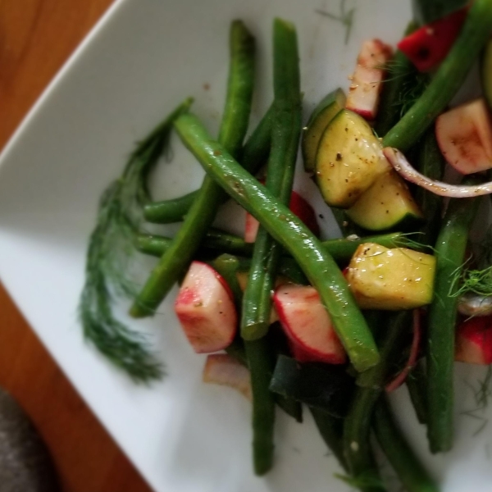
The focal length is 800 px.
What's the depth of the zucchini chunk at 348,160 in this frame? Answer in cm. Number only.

21.1

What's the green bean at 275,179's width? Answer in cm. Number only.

0.7

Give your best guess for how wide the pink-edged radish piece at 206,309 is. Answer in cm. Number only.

1.7

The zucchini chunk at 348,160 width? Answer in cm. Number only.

1.9

